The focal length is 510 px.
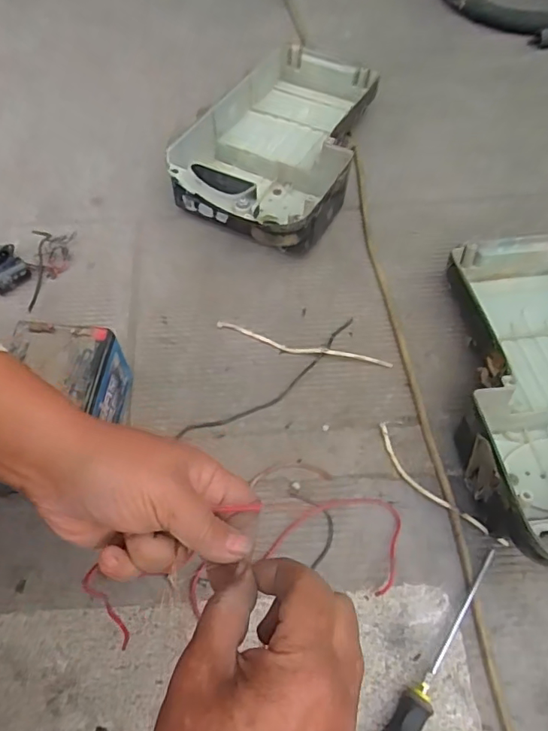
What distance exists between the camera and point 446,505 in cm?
51.8

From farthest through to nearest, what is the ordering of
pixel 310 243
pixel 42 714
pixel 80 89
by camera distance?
pixel 80 89 → pixel 310 243 → pixel 42 714

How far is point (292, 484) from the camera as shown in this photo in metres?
0.542

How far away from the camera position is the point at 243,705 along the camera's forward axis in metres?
0.192

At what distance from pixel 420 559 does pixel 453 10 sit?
3.594 feet

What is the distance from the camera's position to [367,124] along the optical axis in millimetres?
854

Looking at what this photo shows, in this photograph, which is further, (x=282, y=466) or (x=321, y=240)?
(x=321, y=240)

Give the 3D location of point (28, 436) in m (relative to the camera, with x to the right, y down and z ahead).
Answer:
(-0.126, 0.036, 0.259)

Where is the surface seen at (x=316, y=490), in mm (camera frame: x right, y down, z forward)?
(44, 132, 539)

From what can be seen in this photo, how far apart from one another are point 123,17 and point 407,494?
97.0cm

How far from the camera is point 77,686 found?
44.1 centimetres

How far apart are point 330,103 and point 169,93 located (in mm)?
263

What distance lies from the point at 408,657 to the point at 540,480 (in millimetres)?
223

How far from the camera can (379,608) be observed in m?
0.480

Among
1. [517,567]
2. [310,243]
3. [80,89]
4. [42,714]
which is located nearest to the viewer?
[42,714]

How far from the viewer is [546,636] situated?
467 mm

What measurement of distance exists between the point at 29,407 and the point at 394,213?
0.619m

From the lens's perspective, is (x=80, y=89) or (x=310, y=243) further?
(x=80, y=89)

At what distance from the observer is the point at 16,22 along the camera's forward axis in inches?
38.33

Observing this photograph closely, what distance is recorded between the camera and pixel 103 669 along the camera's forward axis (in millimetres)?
449

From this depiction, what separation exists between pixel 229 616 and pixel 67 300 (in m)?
0.538

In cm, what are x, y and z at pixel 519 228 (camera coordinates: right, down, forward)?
(35.4, -19.7, 75.4)

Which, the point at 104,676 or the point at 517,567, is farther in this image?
the point at 517,567
